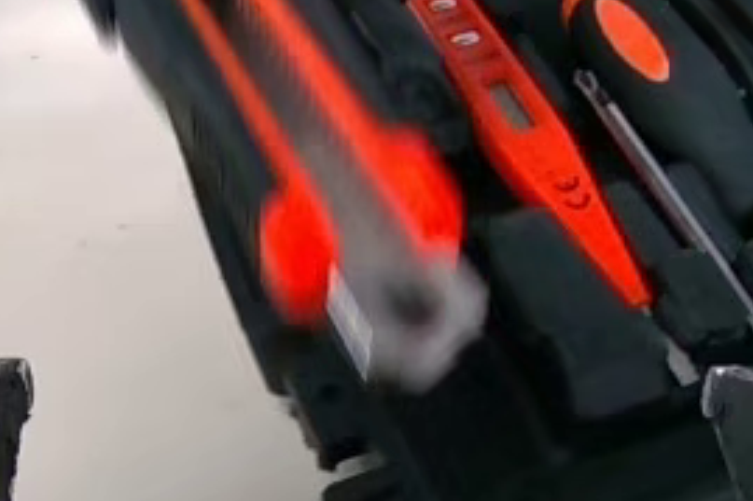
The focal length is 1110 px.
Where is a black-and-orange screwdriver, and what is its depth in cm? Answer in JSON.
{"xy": [524, 138], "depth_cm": 24.7}
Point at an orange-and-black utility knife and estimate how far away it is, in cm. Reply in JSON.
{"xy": [340, 194], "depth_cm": 15.0}
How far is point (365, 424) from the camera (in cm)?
20.4
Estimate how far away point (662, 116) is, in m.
0.252
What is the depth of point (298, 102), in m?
0.161
